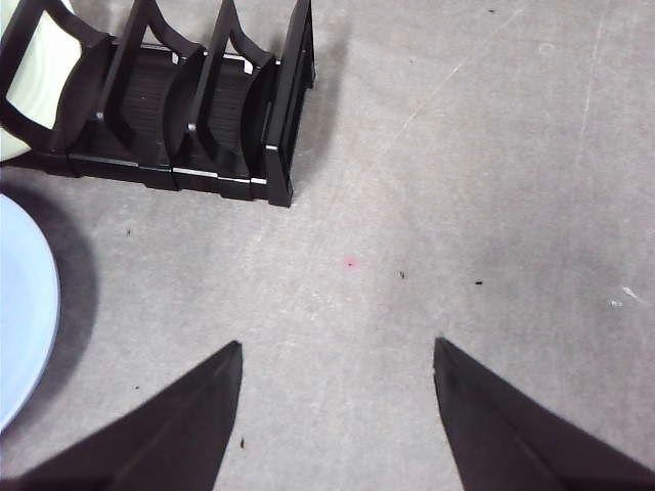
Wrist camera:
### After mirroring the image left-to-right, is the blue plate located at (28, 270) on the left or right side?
right

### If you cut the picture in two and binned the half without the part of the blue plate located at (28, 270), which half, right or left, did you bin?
right

